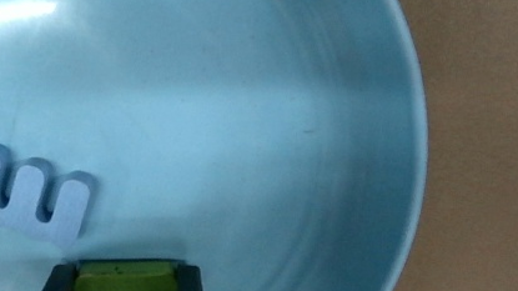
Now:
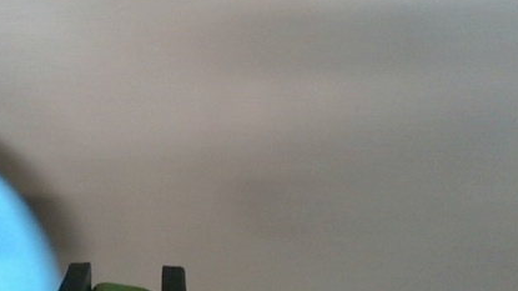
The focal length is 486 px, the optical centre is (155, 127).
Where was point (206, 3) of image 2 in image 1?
out of view
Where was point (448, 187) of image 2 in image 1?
out of view
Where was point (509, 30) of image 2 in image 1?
out of view
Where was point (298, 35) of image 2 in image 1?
out of view
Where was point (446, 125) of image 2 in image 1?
out of view
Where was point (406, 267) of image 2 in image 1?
out of view
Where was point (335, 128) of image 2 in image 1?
out of view
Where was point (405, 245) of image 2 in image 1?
out of view
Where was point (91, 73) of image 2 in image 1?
out of view
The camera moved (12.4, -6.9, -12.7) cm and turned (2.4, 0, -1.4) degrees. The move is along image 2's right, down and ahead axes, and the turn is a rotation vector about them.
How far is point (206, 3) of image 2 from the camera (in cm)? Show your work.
In image 1: out of view, so can't triangulate
Estimated depth ≈ 24.0 cm
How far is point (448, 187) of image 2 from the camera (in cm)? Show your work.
In image 1: out of view, so can't triangulate
Estimated depth ≈ 25.6 cm
